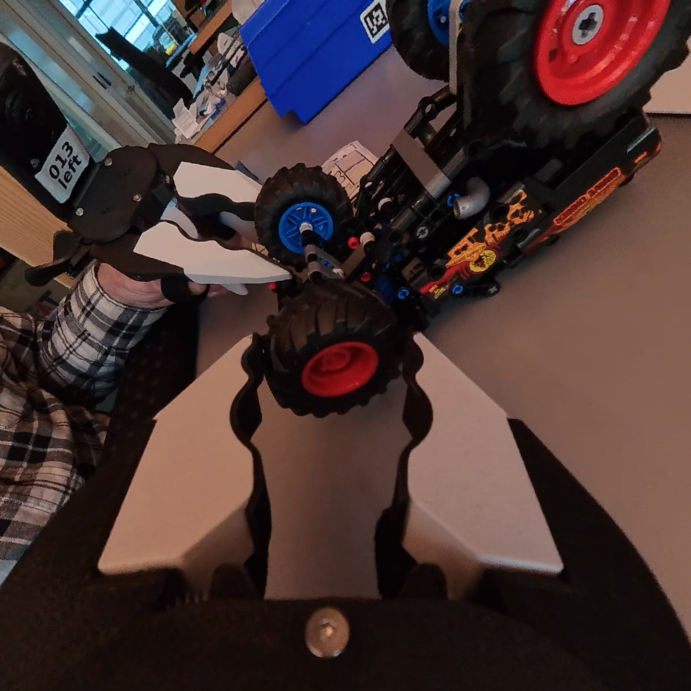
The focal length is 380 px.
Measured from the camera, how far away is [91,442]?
33.8 centimetres

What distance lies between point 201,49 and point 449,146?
6.521 ft

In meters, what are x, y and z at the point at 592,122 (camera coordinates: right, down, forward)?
(0.069, -0.062, 0.115)

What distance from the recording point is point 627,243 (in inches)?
6.71

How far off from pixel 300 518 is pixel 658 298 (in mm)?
181

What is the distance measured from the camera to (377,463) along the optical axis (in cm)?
17.8

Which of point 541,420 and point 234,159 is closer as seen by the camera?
point 541,420

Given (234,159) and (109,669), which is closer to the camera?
(109,669)

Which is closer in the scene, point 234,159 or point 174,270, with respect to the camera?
point 174,270

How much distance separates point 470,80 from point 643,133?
76 mm

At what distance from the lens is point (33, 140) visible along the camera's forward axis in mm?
208

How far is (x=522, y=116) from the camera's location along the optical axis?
0.363 ft

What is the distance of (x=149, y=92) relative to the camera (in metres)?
5.146

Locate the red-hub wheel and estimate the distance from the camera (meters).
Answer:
[335, 360], 0.143 meters

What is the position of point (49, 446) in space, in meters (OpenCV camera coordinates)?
(-0.243, 0.085, 0.294)

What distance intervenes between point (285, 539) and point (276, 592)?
2.3cm

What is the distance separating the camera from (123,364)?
0.387 m

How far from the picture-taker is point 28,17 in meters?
3.821
